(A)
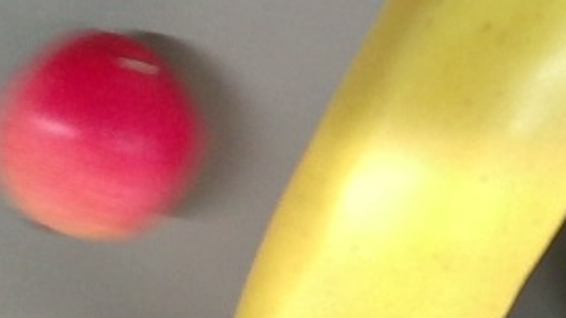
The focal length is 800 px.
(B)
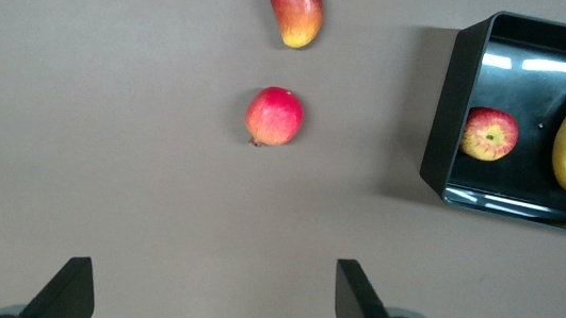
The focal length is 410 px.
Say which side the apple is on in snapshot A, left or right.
left

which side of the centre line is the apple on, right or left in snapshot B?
right

